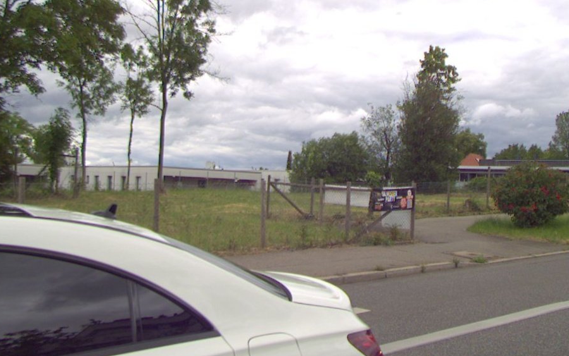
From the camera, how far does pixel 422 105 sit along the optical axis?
58.5m

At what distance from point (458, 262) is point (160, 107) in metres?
24.2

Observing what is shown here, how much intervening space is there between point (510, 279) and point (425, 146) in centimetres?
5029

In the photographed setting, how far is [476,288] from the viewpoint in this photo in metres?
8.91

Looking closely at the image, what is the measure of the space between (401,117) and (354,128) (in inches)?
195

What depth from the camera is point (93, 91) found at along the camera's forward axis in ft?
128

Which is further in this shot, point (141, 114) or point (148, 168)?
point (148, 168)

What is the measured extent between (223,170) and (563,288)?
5671cm

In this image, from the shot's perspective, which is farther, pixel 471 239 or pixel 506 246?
pixel 471 239

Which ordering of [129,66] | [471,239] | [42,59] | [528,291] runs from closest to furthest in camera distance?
[528,291], [471,239], [42,59], [129,66]

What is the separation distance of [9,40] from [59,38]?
9.16 feet

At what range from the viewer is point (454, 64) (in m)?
64.6

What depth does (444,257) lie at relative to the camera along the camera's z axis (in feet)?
39.2

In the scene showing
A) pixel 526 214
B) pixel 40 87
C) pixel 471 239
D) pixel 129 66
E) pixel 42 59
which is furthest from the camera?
pixel 129 66

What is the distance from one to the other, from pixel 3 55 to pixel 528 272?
21828 mm

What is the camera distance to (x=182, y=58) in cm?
3129

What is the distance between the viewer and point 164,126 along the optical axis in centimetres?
3333

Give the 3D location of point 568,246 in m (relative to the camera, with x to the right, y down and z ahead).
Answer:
(6.59, 1.54, 14.50)

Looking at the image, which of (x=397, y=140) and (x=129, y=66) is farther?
(x=397, y=140)

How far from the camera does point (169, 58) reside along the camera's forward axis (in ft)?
109

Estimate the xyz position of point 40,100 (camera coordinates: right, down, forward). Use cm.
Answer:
(-924, -283, 2393)

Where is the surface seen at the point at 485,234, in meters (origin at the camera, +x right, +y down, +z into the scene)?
(5.45, 1.47, 16.88)

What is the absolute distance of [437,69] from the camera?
6633 centimetres
